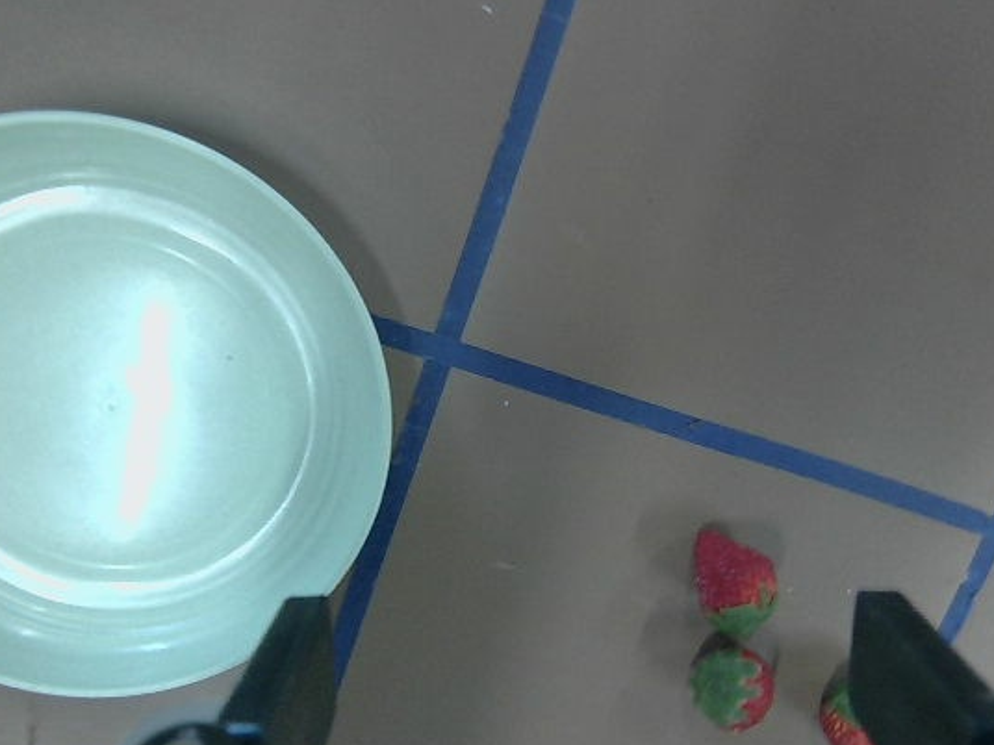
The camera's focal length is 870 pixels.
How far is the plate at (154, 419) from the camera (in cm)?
29.3
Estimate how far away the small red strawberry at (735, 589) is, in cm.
30.6
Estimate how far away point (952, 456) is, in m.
0.343
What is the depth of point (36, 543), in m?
0.307
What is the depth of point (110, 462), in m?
0.305
